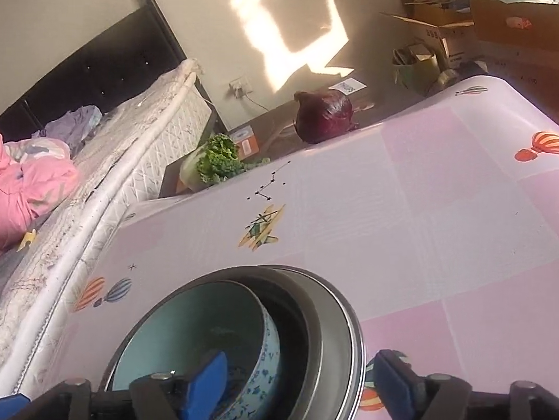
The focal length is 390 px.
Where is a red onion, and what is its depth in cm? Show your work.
Location: (325, 113)
Opposite edges: (295, 118), (353, 113)
Size in pixels = sqrt((353 - 295)**2 + (118 - 113)**2) = 58 px
Physical size ~ 9.3 cm
Depth = focal length * physical size / size in pixels = 390 * 9.3 / 58 = 62.5 cm
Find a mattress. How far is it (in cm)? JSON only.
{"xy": [157, 127], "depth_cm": 107.6}
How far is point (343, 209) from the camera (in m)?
0.387
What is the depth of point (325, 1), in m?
1.505
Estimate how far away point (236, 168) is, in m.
0.632
